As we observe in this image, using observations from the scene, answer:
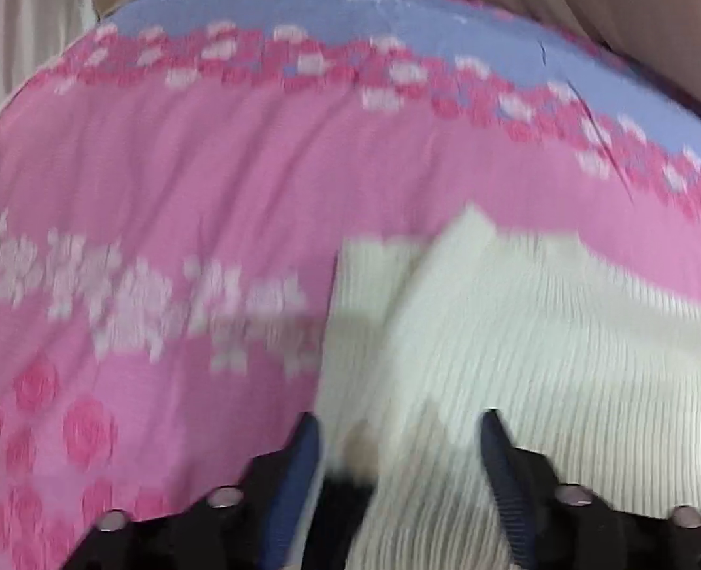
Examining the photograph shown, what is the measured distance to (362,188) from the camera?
0.260m

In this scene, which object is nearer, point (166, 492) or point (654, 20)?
point (166, 492)

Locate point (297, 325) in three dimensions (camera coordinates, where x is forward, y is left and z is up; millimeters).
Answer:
(212, 28, -21)

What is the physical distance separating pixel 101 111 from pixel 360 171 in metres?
0.256

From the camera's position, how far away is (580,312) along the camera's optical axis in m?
0.201

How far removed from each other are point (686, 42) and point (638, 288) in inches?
17.09

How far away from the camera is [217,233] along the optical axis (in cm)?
23.5

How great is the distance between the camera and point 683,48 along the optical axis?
0.344 m

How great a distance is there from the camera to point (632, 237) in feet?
0.867

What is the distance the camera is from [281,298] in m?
0.219

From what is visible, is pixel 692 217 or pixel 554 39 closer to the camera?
pixel 692 217

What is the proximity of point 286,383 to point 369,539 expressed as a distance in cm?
9.0

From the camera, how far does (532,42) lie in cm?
40.4

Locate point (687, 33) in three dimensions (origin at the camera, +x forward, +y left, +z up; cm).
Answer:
(31.6, -43.1, 35.8)

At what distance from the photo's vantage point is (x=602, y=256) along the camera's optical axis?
0.252 m

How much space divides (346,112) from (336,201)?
94 mm

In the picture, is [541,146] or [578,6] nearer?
[541,146]
